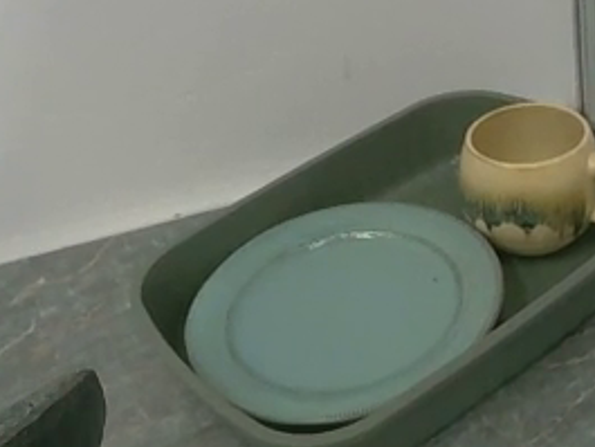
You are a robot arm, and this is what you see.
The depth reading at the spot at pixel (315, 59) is 77 cm.
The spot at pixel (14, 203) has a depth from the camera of 81 cm.
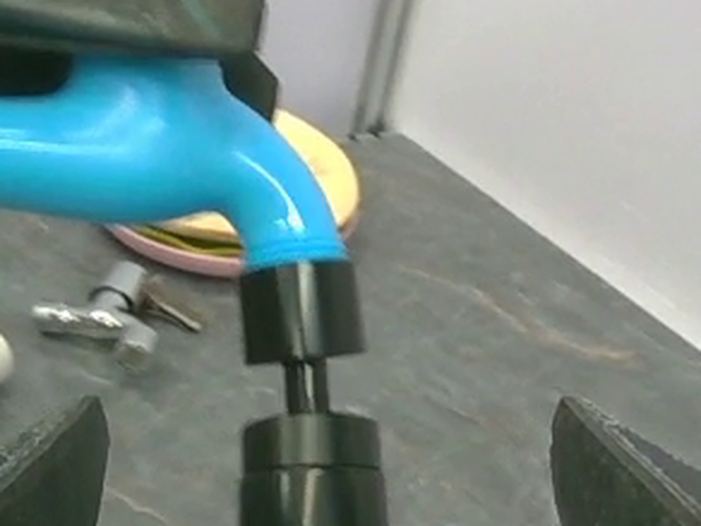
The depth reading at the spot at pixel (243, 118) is 17 cm.
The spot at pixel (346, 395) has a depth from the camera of 56 cm.
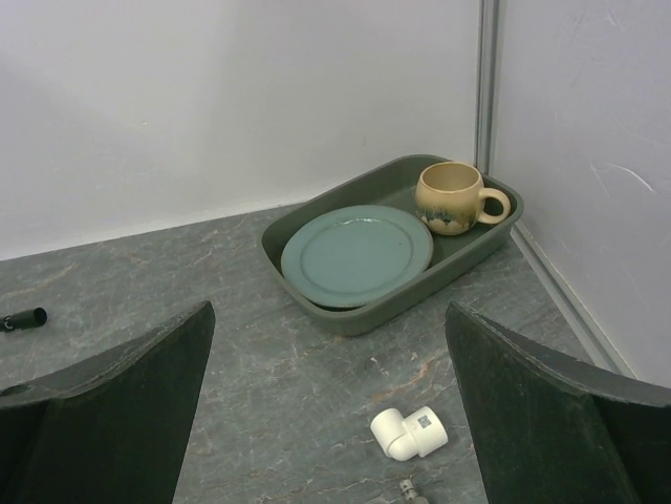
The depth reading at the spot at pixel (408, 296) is 50 cm.
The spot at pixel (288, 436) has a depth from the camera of 43 cm.
